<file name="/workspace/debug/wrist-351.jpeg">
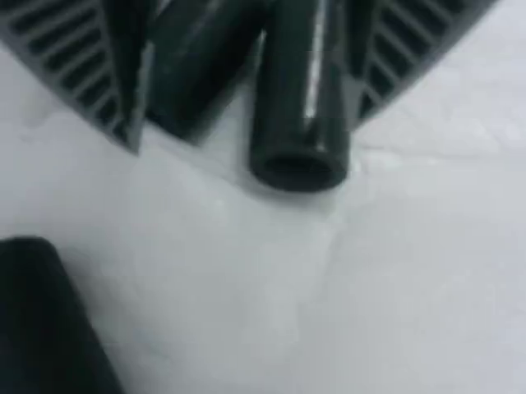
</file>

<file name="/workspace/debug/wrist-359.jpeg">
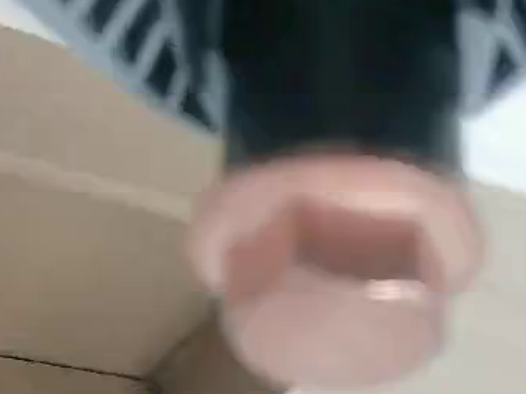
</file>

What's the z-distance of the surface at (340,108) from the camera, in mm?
106 mm
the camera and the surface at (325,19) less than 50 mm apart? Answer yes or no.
No
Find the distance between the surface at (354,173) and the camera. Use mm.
102 mm
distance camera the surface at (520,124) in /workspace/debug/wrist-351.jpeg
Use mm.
130 mm
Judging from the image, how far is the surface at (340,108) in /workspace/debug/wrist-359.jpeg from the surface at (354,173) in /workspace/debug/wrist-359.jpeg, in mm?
11 mm
